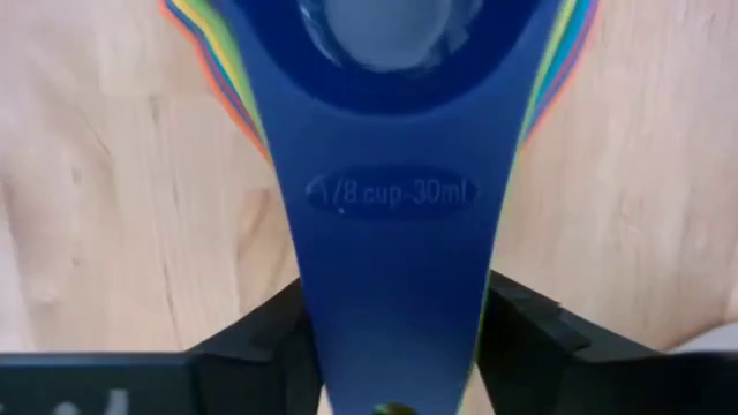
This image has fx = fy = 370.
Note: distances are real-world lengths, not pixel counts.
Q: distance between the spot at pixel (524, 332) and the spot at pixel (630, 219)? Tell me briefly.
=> They're about 8.8 cm apart.
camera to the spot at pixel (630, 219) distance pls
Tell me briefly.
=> That's 13.1 cm.
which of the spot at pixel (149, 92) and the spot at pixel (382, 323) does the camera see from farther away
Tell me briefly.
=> The spot at pixel (149, 92), it's more distant.
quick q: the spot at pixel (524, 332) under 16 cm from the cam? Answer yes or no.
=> yes
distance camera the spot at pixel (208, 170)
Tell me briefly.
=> Roughly 13.6 cm from the viewpoint.
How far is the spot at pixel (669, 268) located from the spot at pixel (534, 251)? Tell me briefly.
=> Around 4.9 cm.
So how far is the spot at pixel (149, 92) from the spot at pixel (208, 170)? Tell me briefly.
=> My estimate is 3.3 cm.
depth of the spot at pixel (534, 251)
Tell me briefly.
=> That's 13.5 cm.
